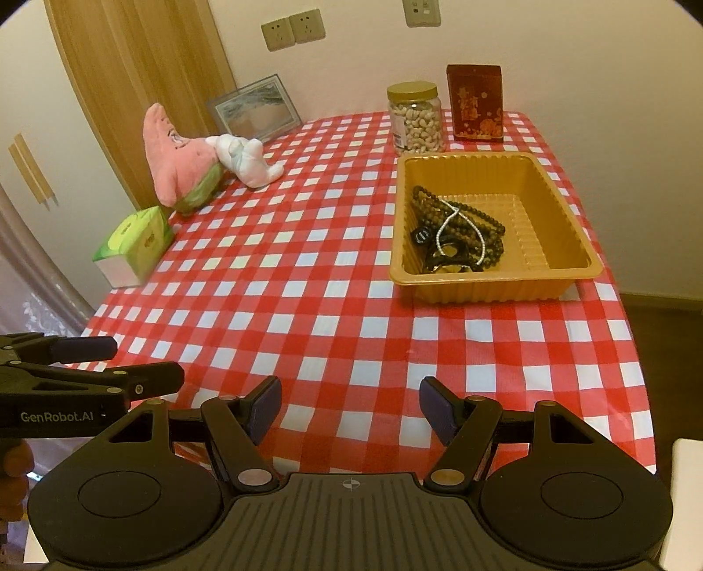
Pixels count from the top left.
Prompt: Seen from the camera, which is farther off, pixel (399, 70) or the tray near (567, 228)?
(A) pixel (399, 70)
(B) the tray near (567, 228)
Response: A

Prompt: Seen from the camera, which is farther off, pixel (618, 417) or pixel (495, 176)?
(A) pixel (618, 417)
(B) pixel (495, 176)
Response: B

Prompt: Seen from the camera, which is farther off, pixel (411, 45) or pixel (375, 283)?
(A) pixel (375, 283)
(B) pixel (411, 45)
Response: B

Prompt: Seen from the camera, which is farther off, pixel (607, 323) or pixel (180, 397)?
(A) pixel (607, 323)
(B) pixel (180, 397)
Response: B

